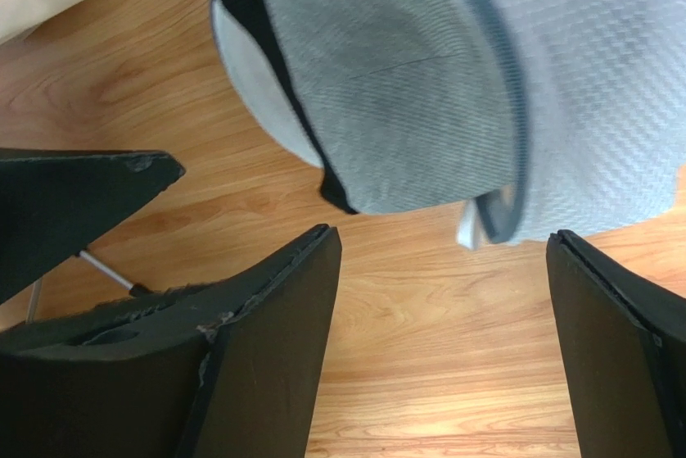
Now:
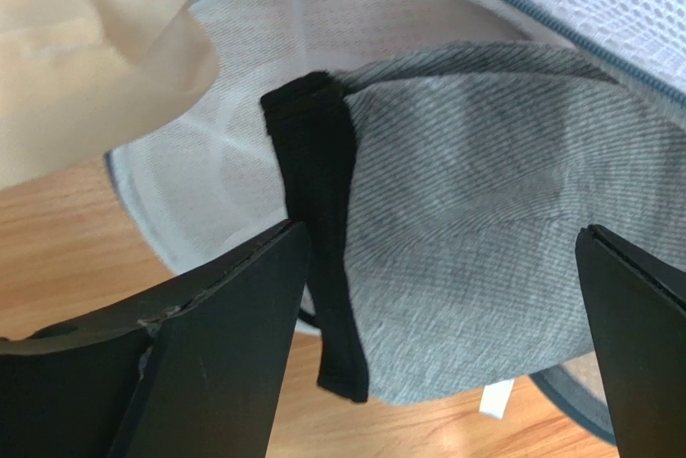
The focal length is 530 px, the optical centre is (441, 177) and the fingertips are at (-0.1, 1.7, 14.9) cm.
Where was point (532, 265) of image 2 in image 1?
[440, 97]
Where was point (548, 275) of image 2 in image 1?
[455, 106]
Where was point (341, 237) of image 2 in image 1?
[285, 71]
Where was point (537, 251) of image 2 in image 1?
[442, 85]
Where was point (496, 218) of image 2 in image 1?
[403, 58]
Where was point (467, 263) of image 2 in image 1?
[386, 94]
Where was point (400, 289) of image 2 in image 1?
[337, 112]
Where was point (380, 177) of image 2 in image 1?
[286, 21]
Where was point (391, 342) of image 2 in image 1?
[347, 159]
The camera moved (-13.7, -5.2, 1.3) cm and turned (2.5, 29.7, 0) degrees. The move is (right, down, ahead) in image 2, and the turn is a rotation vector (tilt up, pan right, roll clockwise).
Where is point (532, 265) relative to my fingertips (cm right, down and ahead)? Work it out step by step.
Same point in image 1: (440, 97)
Lens distortion: small
Corrected for the turn = (440, 97) rotated by (-2.5, -29.7, 0) degrees = (138, 111)
Parallax in x = 138 − 532 = -394 px
Pixels from centre = 138 − 441 = -303 px
Depth = (focal length × move right − pixels from centre × move ahead) / parallax = (530 × (-13.7) − (-303) × 1.3) / (-394) = (-7261 − (-393.9)) / (-394) = -6867.1 / (-394) = 17.4 cm
Right of the camera = (x − centre x) × depth / focal length = (532 − 441) × 17.4 / 530 = 3.0 cm
Down from the camera = (y − centre y) × depth / focal length = (265 − 177) × 17.4 / 530 = 2.9 cm
From the fingertips = (right, down, depth) − fingertips = (3.0, 2.9, 17.4) − (-0.1, 1.7, 14.9) = (3.1, 1.2, 2.5) cm
Between the fingers? no
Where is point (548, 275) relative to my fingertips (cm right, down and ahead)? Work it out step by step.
Same point in image 1: (455, 106)
Lens distortion: small
Corrected for the turn = (455, 106) rotated by (-2.5, -29.7, 0) degrees = (158, 122)
Parallax in x = 158 − 548 = -390 px
Pixels from centre = 158 − 441 = -283 px
Depth = (focal length × move right − pixels from centre × move ahead) / parallax = (530 × (-13.7) − (-283) × 1.3) / (-390) = (-7261 − (-367.9)) / (-390) = -6893.1 / (-390) = 17.7 cm
Right of the camera = (x − centre x) × depth / focal length = (548 − 441) × 17.7 / 530 = 3.6 cm
Down from the camera = (y − centre y) × depth / focal length = (275 − 177) × 17.7 / 530 = 3.3 cm
From the fingertips = (right, down, depth) − fingertips = (3.6, 3.3, 17.7) − (-0.1, 1.7, 14.9) = (3.7, 1.6, 2.8) cm
Between the fingers? no
